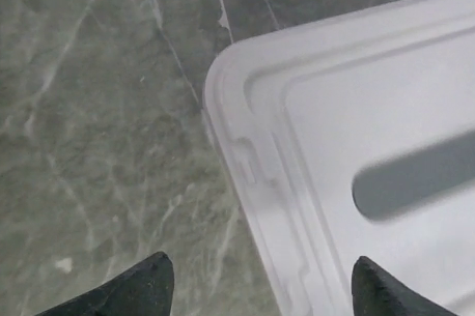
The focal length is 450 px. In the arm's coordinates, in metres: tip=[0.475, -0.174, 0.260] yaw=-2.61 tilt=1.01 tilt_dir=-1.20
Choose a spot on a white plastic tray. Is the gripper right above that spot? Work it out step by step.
White plastic tray: pixel (353, 89)
Going straight down, the gripper lands at: (201, 257)
Offset right in the image ~ 0.072 m
Offset up in the image ~ 0.098 m
Image right, in the arm's axes = (cos(yaw), sin(yaw)) = (cos(-2.61), sin(-2.61)) = (-0.862, -0.507)
Image up, in the arm's axes = (-sin(yaw), cos(yaw)) = (0.507, -0.862)
Move = offset right * image right + offset up * image up = 0.072 * (-0.862, -0.507) + 0.098 * (0.507, -0.862) = (-0.012, -0.121) m
Goal = tip + move = (0.475, -0.174) + (-0.012, -0.121) = (0.463, -0.295) m
Length of the move = sqrt((-0.012)**2 + (-0.121)**2) = 0.122 m
Lined up (within 0.02 m)? 0.122 >= 0.02, so no
